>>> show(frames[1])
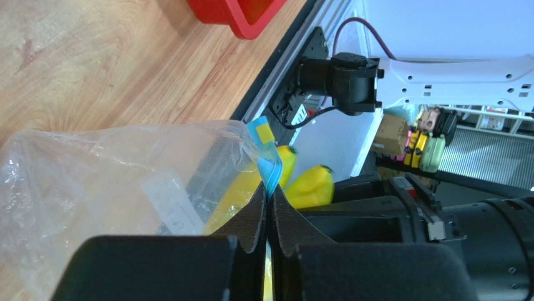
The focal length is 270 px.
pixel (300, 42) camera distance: 476 mm
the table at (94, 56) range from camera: 237 mm
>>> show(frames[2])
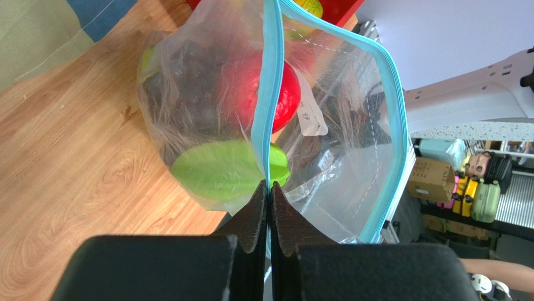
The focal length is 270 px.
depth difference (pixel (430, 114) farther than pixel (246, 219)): 281 mm
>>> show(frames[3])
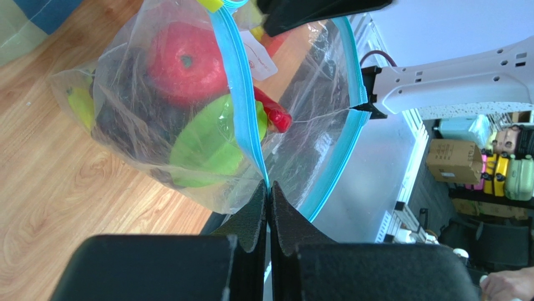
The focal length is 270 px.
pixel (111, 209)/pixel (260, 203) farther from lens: pixel (111, 209)
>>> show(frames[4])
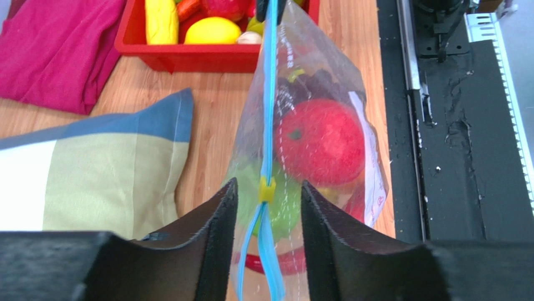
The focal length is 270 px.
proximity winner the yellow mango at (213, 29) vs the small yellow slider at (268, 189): the small yellow slider
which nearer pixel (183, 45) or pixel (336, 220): pixel (336, 220)
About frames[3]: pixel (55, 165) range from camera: 282 mm
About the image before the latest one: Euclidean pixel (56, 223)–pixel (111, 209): 52 mm
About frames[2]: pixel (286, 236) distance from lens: 78 mm
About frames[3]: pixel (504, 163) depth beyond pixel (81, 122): 2909 mm
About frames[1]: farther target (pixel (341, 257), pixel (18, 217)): pixel (18, 217)
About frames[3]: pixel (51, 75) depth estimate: 276 mm
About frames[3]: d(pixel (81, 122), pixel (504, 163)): 4168 mm
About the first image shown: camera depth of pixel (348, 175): 854 mm
